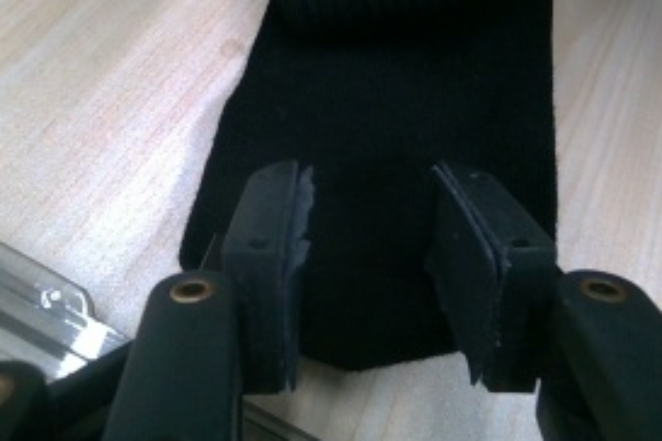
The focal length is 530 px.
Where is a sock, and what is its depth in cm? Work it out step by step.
Pixel: (398, 81)
Edges: (239, 87), (554, 158)
Apparent size = sqrt((554 - 239)**2 + (158 - 87)**2) = 323 px
Real size ~ 7.1 cm
Distance = focal length * real size / apparent size = 530 * 7.1 / 323 = 11.7 cm
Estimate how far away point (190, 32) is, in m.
0.132
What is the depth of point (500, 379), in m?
0.073
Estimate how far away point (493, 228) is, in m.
0.074
